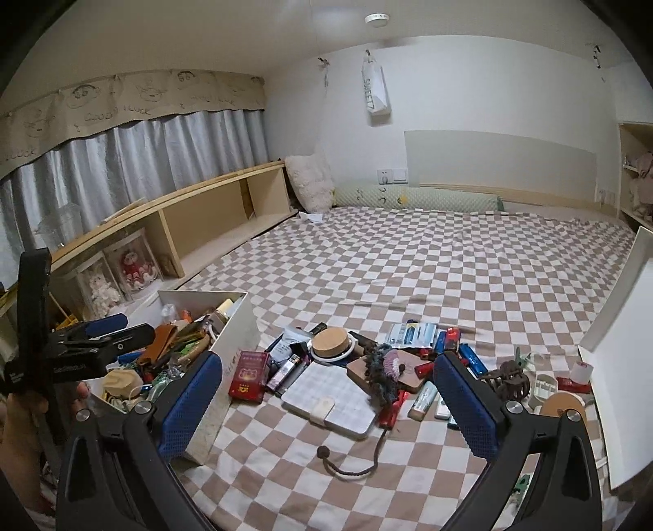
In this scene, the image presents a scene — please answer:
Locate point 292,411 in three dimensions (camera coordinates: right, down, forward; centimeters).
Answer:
(-5.7, 20.1, 35.3)

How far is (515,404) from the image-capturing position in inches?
2.42

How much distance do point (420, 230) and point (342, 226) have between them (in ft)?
1.117

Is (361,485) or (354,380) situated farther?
(354,380)

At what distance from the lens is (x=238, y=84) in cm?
108.5

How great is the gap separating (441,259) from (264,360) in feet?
1.885

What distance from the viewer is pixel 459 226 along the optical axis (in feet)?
2.972

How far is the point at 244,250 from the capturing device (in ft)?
3.113

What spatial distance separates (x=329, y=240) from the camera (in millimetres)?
950

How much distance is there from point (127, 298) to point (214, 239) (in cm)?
55.5

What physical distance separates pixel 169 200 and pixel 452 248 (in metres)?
0.939

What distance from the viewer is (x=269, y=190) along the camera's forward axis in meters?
1.256

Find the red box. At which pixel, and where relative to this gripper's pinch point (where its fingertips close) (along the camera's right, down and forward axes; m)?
(249, 376), offset (-0.133, 0.121, 0.255)

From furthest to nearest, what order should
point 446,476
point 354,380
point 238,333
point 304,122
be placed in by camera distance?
point 304,122 → point 238,333 → point 354,380 → point 446,476

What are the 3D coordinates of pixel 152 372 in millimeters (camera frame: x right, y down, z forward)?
(-288, 148, 319)

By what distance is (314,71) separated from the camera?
3.594 ft

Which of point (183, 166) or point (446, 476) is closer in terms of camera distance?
point (446, 476)

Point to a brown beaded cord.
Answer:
(352,474)

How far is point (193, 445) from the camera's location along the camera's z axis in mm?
253
